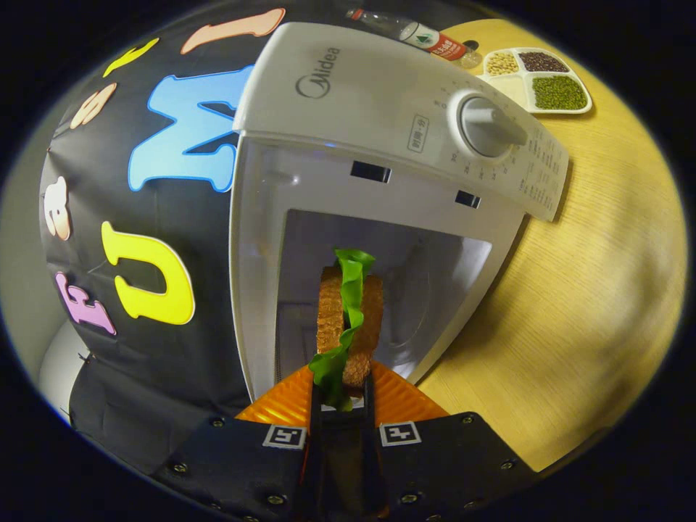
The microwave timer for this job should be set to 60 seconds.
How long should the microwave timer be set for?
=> 60 seconds
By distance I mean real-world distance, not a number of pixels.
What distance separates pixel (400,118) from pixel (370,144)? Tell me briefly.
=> approx 2.1 cm
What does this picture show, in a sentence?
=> A robotic or hand-held gripper is holding a sandwich with lettuce at the opening of a white microwave.
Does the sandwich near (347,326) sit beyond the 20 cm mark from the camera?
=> no
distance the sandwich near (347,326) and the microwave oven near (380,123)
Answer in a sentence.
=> I'd say 11.7 cm.
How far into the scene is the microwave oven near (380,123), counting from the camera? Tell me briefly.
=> Looks like 8.5 cm.
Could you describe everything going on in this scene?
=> A gripper with orange fingers holds a sandwich of brown bread and green lettuce in front of an open white Midea microwave. The microwave sits on a light wood-look surface, with a bottle and a white divided dish of beans or grains nearby. Colourful letters decorate a black backdrop on the left.
